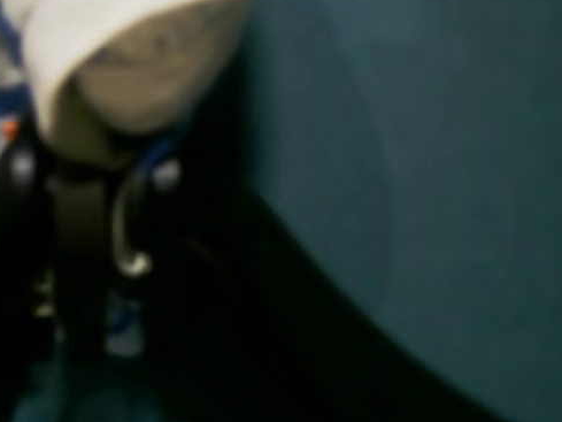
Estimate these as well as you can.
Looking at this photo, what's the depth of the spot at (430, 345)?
Roughly 114mm.
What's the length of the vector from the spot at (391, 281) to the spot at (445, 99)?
Just about 31mm.
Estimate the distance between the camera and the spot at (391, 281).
Depth: 115mm.
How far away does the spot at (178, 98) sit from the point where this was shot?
Depth: 89mm.
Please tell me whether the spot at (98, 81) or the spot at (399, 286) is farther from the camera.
The farther one is the spot at (399, 286).
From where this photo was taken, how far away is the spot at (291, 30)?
116mm or so.
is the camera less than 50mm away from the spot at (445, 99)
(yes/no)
No.
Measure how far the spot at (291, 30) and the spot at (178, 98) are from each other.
Around 35mm, point to point.
